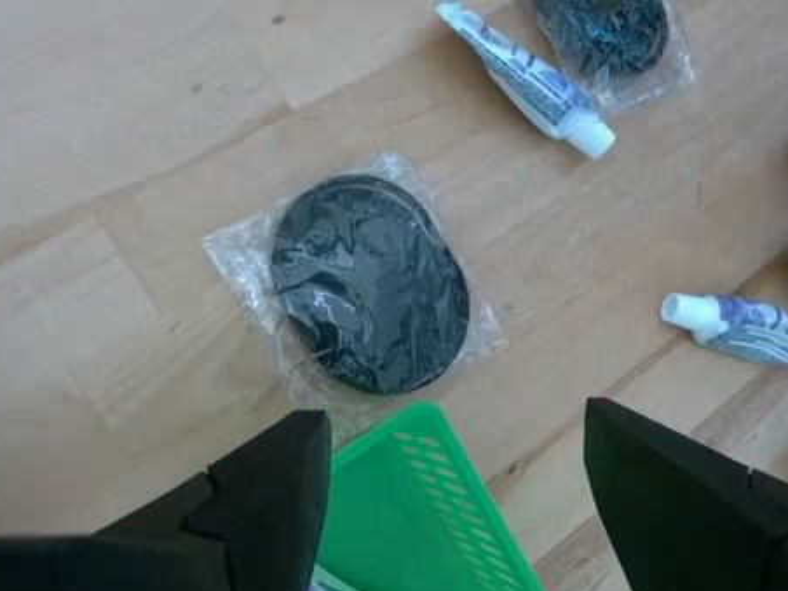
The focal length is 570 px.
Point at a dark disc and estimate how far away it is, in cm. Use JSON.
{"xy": [368, 276], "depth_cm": 24.4}
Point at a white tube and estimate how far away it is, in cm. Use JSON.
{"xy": [539, 88], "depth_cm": 25.3}
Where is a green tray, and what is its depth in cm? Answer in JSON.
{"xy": [419, 546], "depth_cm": 25.2}
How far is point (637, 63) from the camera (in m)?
0.29
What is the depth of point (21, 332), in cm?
21.4
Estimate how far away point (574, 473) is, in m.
0.28
